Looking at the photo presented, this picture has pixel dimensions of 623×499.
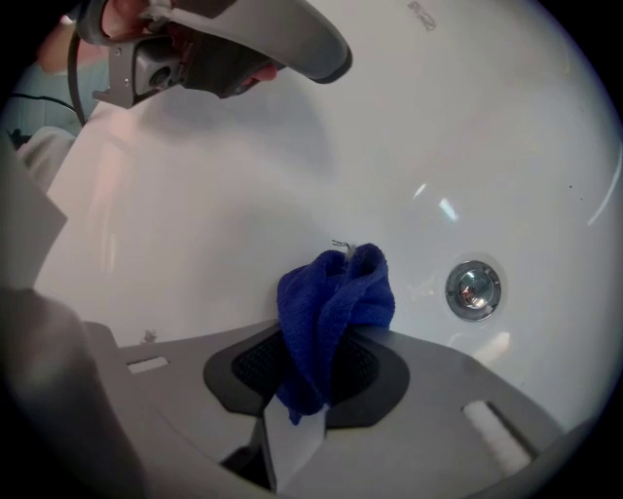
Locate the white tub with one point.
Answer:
(243,194)

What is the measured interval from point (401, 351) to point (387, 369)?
0.051 ft

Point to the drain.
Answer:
(473,289)

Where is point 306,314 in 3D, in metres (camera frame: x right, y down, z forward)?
(-0.003, 0.041, 0.086)

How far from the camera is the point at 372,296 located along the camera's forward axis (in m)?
0.085

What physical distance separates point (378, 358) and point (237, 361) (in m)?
0.061

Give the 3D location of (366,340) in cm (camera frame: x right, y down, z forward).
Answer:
(2.8, 4.7, 6.5)

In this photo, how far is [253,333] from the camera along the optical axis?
0.074m

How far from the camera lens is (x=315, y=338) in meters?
0.079

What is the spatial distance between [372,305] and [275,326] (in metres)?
0.063

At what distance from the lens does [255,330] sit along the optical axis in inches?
3.10

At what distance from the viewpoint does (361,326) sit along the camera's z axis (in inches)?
3.22

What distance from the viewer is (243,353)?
0.182 ft

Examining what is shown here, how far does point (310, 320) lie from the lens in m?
0.084

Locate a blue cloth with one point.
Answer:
[337, 301]

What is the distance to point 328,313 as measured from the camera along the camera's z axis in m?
0.081
